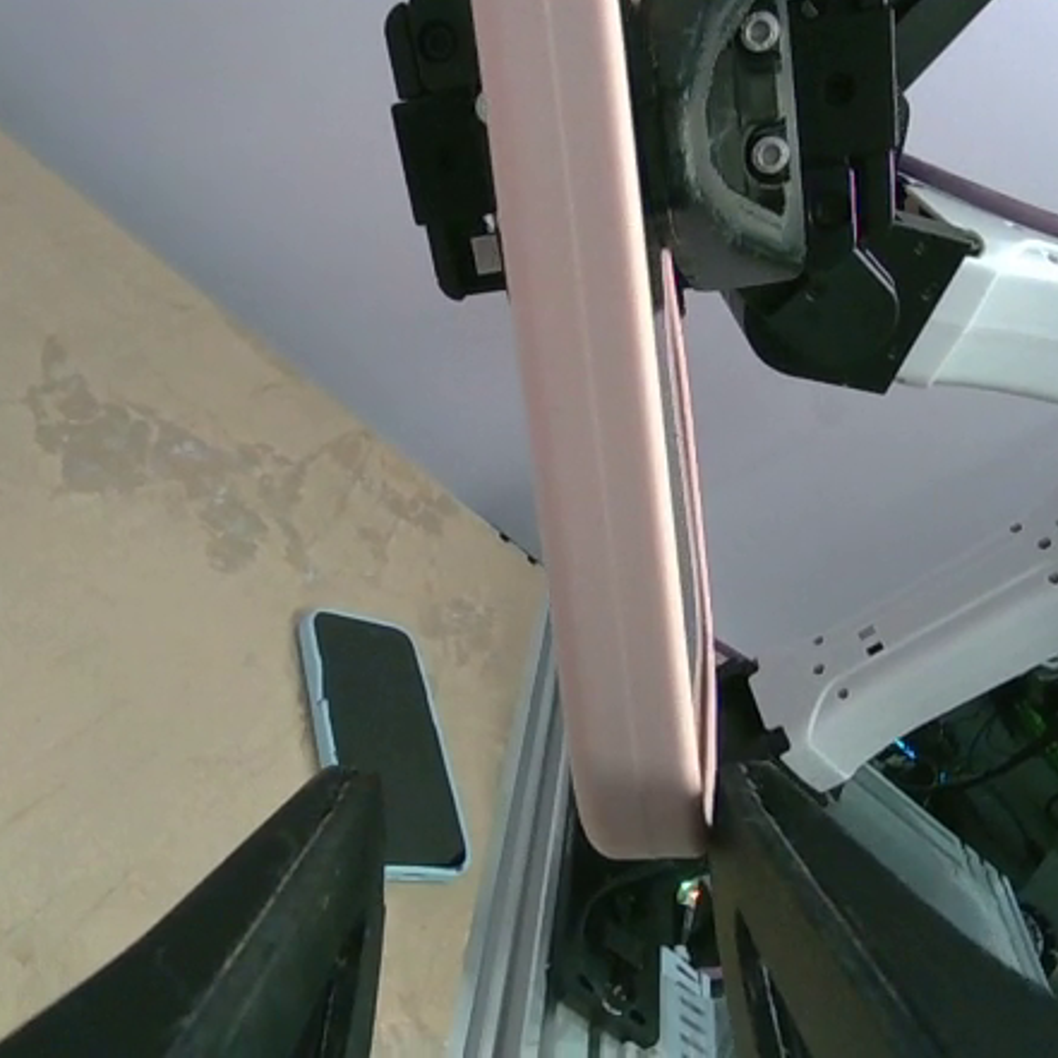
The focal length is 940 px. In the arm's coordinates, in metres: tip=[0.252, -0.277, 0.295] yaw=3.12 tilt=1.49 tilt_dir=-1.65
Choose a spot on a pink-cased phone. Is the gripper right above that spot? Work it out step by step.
Pink-cased phone: pixel (596, 339)
Where the gripper would land: (546, 816)
Offset right in the image ~ -0.028 m (measured parallel to the ground, though from here the point appears right of the landing spot)
Offset up in the image ~ 0.007 m
Image right, in the arm's axes = (cos(yaw), sin(yaw)) = (cos(3.12), sin(3.12)) = (-1.000, 0.022)
Image up, in the arm's axes = (-sin(yaw), cos(yaw)) = (-0.022, -1.000)
Move = offset right * image right + offset up * image up = -0.028 * (-1.000, 0.022) + 0.007 * (-0.022, -1.000) = (0.028, -0.008) m
Goal = tip + move = (0.252, -0.277) + (0.028, -0.008) = (0.280, -0.285) m
Length of the move = sqrt(0.028**2 + (-0.008)**2) = 0.029 m
Lined up (within 0.02 m)? 0.029 >= 0.02, so no
